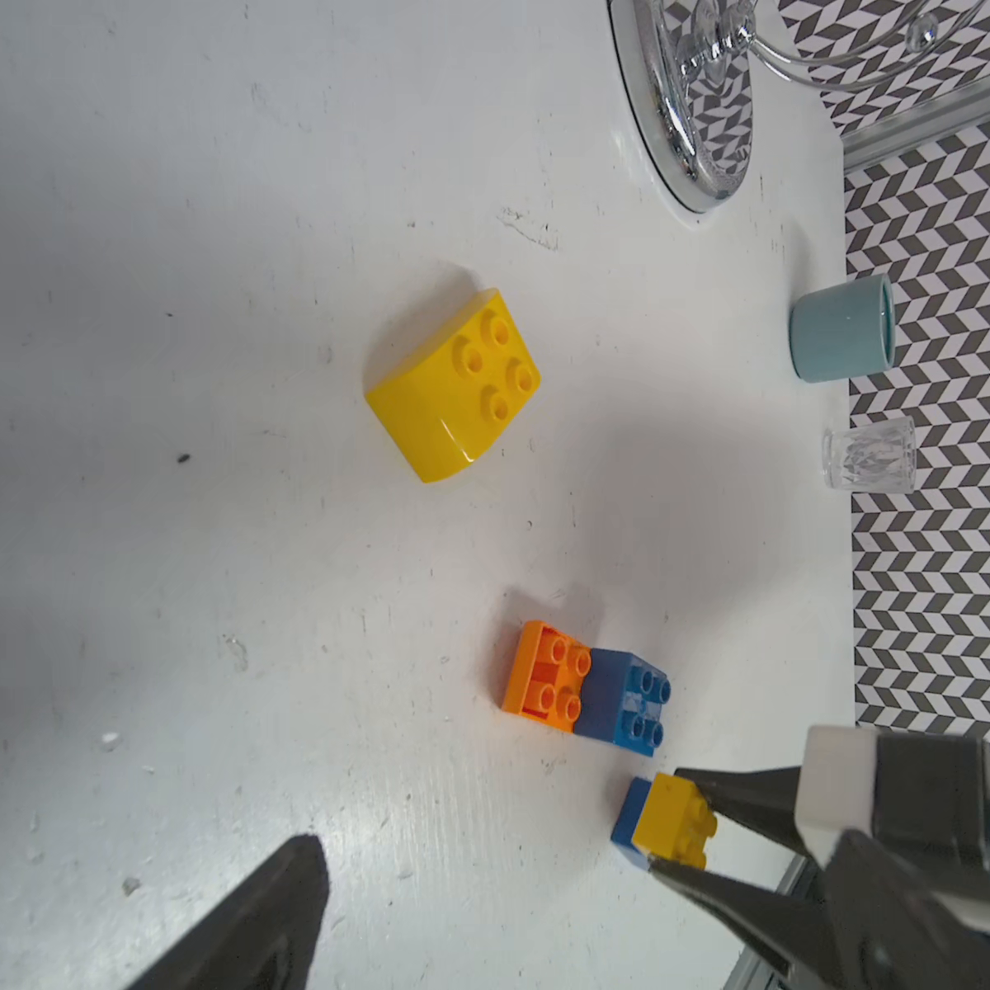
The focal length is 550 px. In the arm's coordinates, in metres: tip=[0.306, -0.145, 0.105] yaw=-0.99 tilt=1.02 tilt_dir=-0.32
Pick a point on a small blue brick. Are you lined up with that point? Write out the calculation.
Small blue brick: at (624, 695)
Going straight down, the gripper lands at: (286, 747)
Offset right in the image ≈ 0.111 m
Offset up in the image ≈ 0.000 m
Image right, in the arm's axes = (cos(yaw), sin(yaw)) = (cos(-0.99), sin(-0.99)) = (0.549, -0.836)
Image up, in the arm's axes = (-sin(yaw), cos(yaw)) = (0.836, 0.549)
Move = offset right · image right + offset up · image up = 0.111 · (0.549, -0.836) + 0.000 · (0.836, 0.549) = (0.061, -0.093) m
Goal = tip + move = (0.306, -0.145) + (0.061, -0.093) = (0.367, -0.238) m
Length of the move = √(0.061² + (-0.093)²) = 0.111 m
Lined up (within 0.02 m)? 0.111 ≥ 0.02, so no
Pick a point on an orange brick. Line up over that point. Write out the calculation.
Orange brick: at (553, 657)
Going straight down, the gripper lands at: (286, 747)
Offset right in the image ≈ 0.089 m
Offset up in the image ≈ 0.015 m
Image right, in the arm's axes = (cos(yaw), sin(yaw)) = (cos(-0.99), sin(-0.99)) = (0.549, -0.836)
Image up, in the arm's axes = (-sin(yaw), cos(yaw)) = (0.836, 0.549)
Move = offset right · image right + offset up · image up = 0.089 · (0.549, -0.836) + 0.015 · (0.836, 0.549) = (0.061, -0.066) m
Goal = tip + move = (0.306, -0.145) + (0.061, -0.066) = (0.367, -0.211) m
Length of the move = √(0.061² + (-0.066)²) = 0.090 m
Lined up to begin with (within 0.02 m)? 0.090 ≥ 0.02, so no
